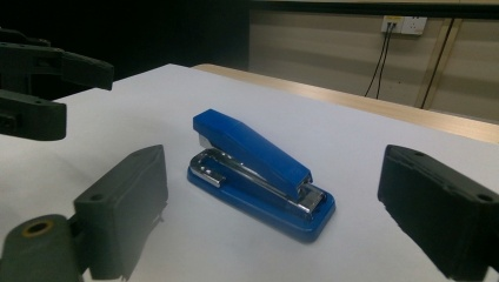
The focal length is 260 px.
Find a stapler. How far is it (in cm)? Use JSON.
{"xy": [259, 172], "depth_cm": 19.8}
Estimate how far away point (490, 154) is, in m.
0.256
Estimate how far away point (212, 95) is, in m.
0.415
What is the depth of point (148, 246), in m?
0.185
